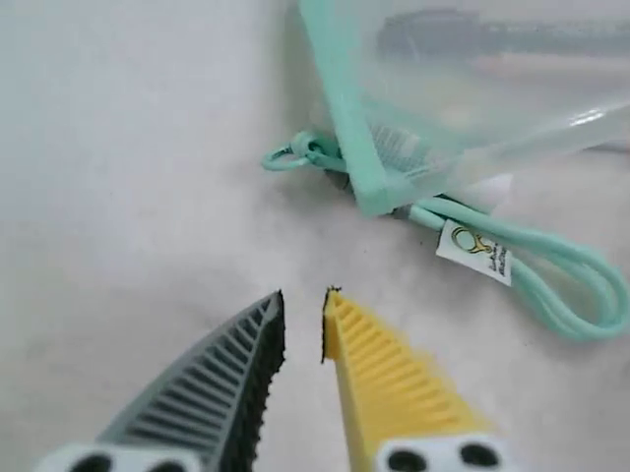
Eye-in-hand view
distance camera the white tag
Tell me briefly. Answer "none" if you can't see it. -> Close to 17.3 centimetres.
